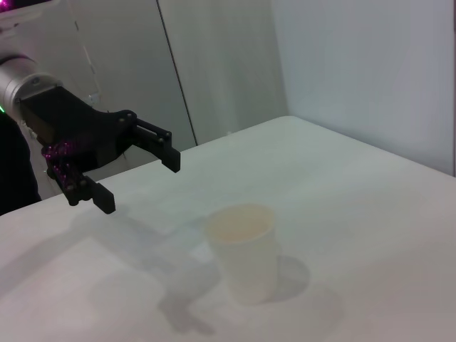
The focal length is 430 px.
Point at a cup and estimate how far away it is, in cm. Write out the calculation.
Position in the image: (239, 231)
Opposite edges: (237, 206), (249, 304)
Size in the image = sqrt((249 - 237)^2 + (304 - 206)^2) = 99 px
Physical size: about 9.9 cm
Distance = focal length * physical size / size in the image = 430 * 9.9 / 99 = 43.0 cm
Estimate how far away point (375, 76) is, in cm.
65.6
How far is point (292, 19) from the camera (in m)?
0.772
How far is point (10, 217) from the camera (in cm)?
71.3
